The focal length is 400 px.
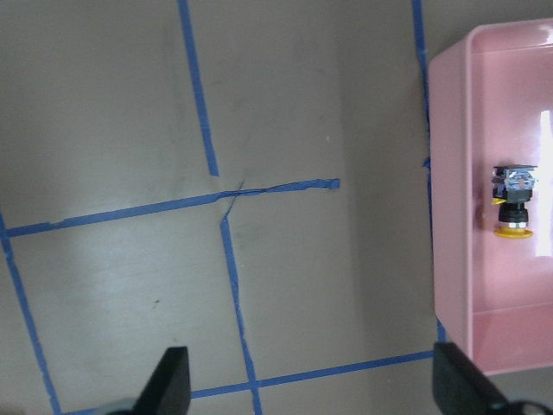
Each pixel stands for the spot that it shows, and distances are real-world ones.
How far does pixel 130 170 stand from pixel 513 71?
42.3 centimetres

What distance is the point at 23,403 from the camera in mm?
484

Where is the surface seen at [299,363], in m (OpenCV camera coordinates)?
(0.026, 0.187, 0.484)

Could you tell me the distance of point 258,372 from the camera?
1.591ft

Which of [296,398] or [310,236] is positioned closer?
[310,236]

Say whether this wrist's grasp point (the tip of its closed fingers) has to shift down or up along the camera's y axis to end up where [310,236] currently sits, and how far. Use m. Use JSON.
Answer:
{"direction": "up", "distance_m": 0.027}

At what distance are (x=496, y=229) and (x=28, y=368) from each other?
0.57 metres

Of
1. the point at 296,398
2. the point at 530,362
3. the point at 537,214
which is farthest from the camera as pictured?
the point at 296,398

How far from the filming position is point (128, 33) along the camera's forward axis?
40.7cm

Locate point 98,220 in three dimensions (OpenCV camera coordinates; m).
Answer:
(-0.197, 0.013, 0.443)

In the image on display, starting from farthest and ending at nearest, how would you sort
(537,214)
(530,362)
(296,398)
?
(296,398) > (537,214) > (530,362)

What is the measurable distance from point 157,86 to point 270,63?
119 mm

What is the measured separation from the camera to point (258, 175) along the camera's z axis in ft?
1.44

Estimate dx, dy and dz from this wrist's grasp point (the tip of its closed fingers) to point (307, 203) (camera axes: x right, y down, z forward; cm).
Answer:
(2.1, -6.4, 28.7)

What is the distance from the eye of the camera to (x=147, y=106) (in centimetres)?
42.2

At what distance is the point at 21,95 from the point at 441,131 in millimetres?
433

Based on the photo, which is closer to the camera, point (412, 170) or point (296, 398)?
point (412, 170)

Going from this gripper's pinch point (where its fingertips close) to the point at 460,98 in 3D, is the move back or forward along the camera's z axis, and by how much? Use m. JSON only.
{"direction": "forward", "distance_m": 0.191}

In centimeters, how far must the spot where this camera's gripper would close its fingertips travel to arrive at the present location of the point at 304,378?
36.1

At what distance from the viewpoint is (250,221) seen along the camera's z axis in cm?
44.9

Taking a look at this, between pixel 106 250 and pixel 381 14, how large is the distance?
1.276 ft

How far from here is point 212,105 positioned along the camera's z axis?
424mm

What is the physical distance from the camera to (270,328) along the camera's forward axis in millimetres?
475

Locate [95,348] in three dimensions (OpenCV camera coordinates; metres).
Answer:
(-0.215, 0.165, 0.473)

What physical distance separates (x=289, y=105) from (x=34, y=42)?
26.7 cm

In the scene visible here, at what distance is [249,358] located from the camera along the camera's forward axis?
0.48m

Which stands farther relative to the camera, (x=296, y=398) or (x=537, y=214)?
(x=296, y=398)
